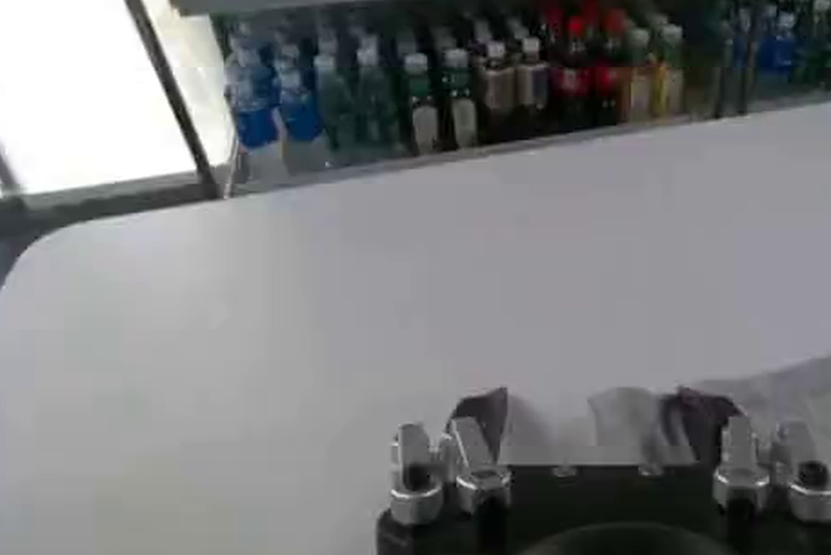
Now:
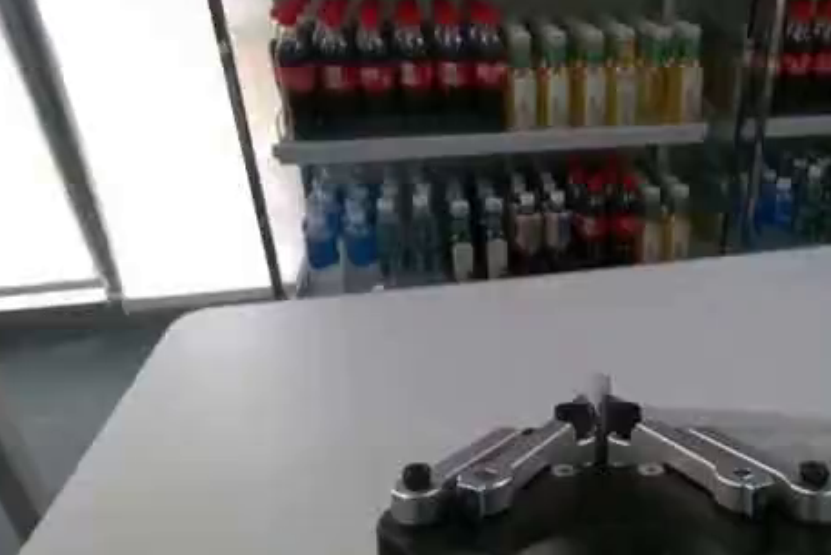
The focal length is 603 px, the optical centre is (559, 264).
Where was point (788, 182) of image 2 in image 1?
[790, 19]
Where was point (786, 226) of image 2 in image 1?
[786, 71]
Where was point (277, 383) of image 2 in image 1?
[207, 339]
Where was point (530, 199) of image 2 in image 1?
[498, 50]
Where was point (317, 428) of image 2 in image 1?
[282, 415]
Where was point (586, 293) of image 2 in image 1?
[638, 168]
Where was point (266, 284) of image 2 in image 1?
[192, 169]
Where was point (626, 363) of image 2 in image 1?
[725, 269]
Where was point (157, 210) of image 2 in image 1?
[38, 84]
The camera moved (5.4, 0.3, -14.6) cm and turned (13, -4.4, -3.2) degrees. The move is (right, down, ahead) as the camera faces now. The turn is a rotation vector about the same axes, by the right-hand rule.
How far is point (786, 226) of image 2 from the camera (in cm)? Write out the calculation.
In image 1: (786, 71)
Lens distortion: small
Corrected for the turn = (786, 71) rotated by (-13, 4.4, 3.2) degrees = (836, 224)
Parallax in x = 836 - 786 = 50 px
Pixels from centre = 836 - 559 = 277 px
Depth = (focal length × move right - pixels from centre × move ahead) / parallax = (603 × 5.4 - 277 × (-14.6)) / 50 = (3256.2 - (-4044.2)) / 50 = 7300.4 / 50 = 146.0 cm
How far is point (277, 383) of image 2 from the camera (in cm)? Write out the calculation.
In image 1: (207, 339)
Lens distortion: small
Corrected for the turn = (207, 339) rotated by (-13, 4.4, 3.2) degrees = (243, 459)
Parallax in y = 459 - 383 = 76 px
Pixels from centre = 459 - 264 = 195 px
Depth = (focal length × move down - pixels from centre × move ahead) / parallax = (603 × 0.3 - 195 × (-14.6)) / 76 = (180.9 - (-2847)) / 76 = 3027.9 / 76 = 39.8 cm
